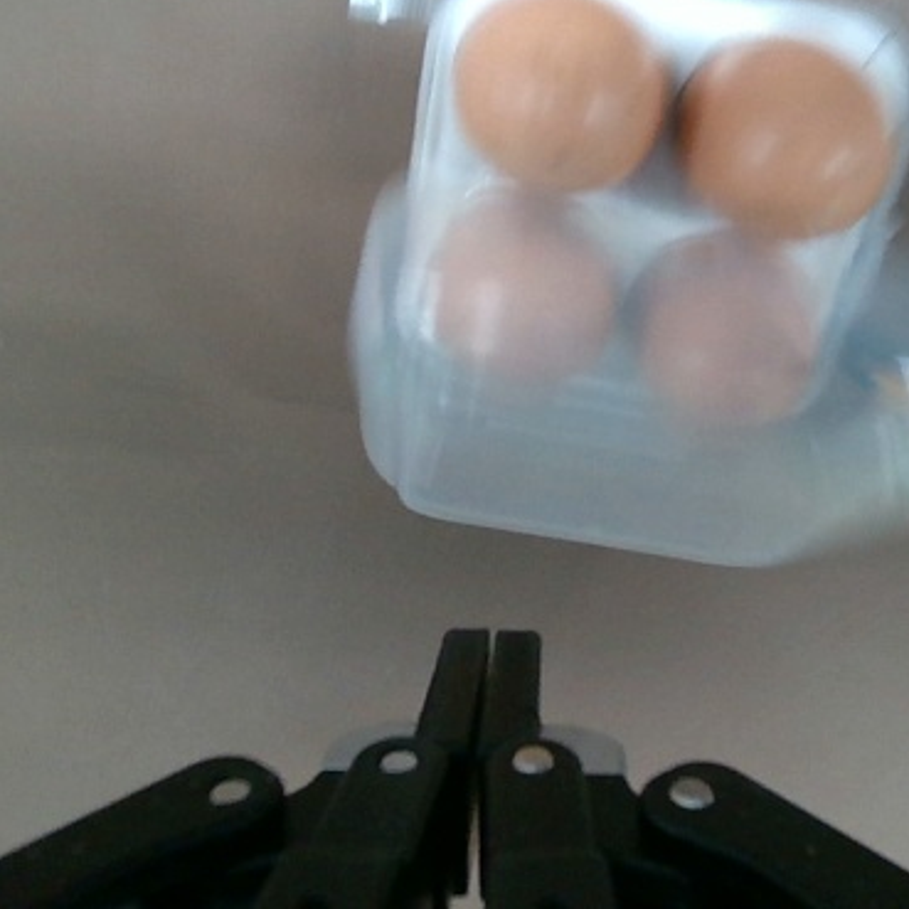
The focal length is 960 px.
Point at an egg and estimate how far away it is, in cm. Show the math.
Position in the image: (557, 82)
Opposite edges: (481, 13), (634, 166)
Size in pixels = sqrt((634 - 481)**2 + (166 - 13)**2) = 216 px
True size ~ 4.1 cm
Depth = focal length * true size / size in pixels = 960 * 4.1 / 216 = 18.2 cm
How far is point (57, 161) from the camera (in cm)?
23.8
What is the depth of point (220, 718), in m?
0.324
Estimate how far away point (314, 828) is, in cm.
10.1
